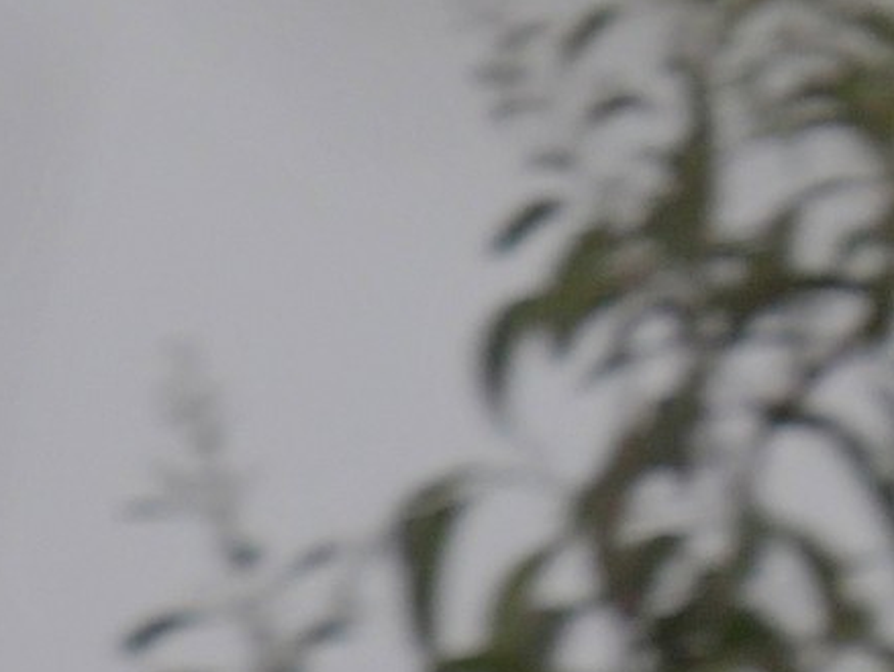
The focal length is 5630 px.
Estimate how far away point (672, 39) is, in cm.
171.2
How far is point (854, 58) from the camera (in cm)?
167.4
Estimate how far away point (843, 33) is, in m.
1.681
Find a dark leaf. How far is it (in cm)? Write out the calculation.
Position in the image: (427, 550)
Edges: (421, 648), (437, 478)
Span in the image = √((437 - 421)² + (648 - 478)²) = 171 px
Actual span ≈ 5.2 cm
Distance = focal length × actual span / span in the image = 5630 × 5.2 / 171 = 171.2 cm
